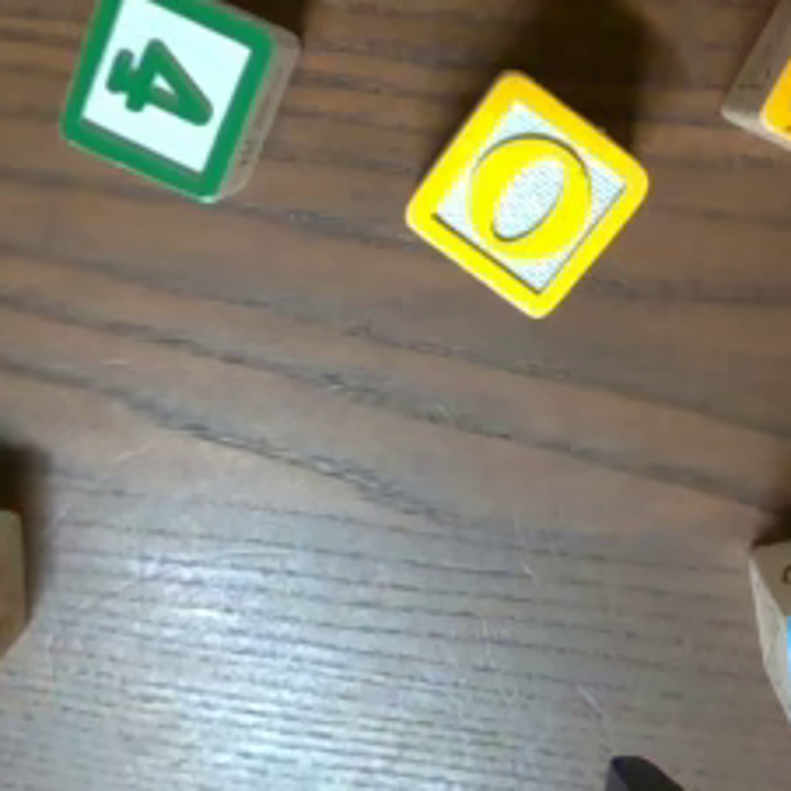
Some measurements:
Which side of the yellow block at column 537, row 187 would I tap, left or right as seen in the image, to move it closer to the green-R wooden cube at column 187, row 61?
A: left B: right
B
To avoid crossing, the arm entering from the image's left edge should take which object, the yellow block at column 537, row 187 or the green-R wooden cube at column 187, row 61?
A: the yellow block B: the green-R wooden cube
B
